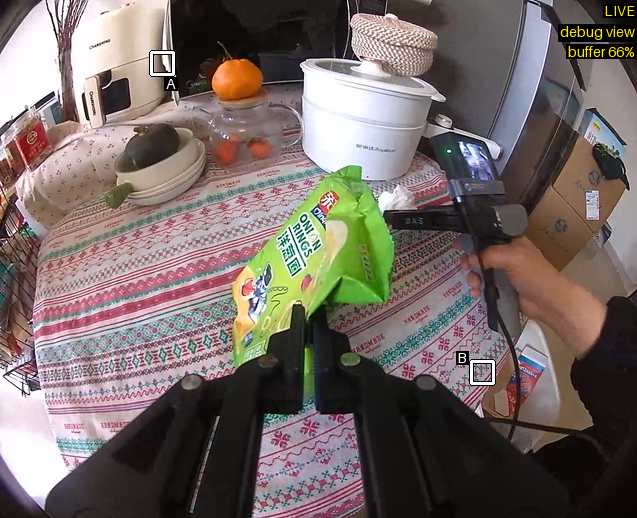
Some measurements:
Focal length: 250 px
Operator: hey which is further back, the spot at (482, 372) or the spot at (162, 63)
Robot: spot at (162, 63)
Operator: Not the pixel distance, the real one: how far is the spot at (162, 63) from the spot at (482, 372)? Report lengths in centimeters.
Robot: 77.3
